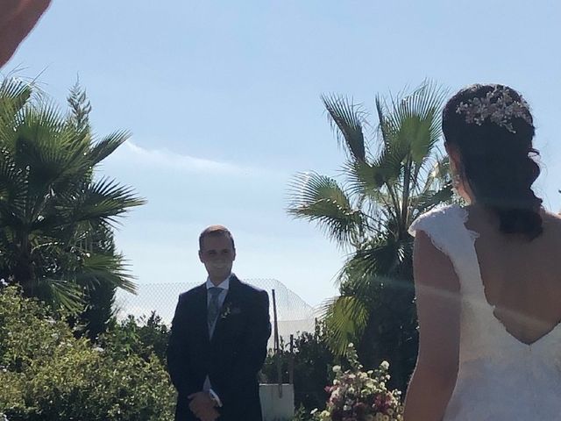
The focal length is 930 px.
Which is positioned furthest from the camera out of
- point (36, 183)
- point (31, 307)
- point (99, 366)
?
point (36, 183)

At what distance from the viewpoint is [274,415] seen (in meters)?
11.4

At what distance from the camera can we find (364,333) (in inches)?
476

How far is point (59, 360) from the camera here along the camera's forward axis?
760 centimetres

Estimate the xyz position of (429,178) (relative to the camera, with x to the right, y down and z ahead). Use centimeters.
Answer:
(191, -41, 1191)

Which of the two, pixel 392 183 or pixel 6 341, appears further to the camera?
pixel 392 183

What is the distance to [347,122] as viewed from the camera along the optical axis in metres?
12.2

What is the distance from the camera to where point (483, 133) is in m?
2.01

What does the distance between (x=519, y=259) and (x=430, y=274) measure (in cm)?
20

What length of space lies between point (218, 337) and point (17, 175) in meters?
6.52

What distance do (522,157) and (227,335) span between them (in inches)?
128

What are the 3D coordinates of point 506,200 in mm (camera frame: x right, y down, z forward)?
(490, -22, 2023)

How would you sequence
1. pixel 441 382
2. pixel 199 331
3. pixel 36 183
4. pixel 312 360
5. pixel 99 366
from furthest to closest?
pixel 312 360
pixel 36 183
pixel 99 366
pixel 199 331
pixel 441 382

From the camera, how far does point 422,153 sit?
1169cm

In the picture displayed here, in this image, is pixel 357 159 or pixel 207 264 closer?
pixel 207 264

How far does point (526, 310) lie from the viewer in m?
1.93

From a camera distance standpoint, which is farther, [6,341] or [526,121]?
[6,341]

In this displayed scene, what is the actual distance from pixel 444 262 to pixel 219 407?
3220 mm

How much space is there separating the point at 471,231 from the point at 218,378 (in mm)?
3249

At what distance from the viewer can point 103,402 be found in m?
6.85

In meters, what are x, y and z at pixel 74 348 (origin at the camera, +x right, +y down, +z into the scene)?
(-1.82, 1.22, 8.23)

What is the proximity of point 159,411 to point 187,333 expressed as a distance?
83.7 inches

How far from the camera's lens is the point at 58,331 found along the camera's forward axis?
879 centimetres
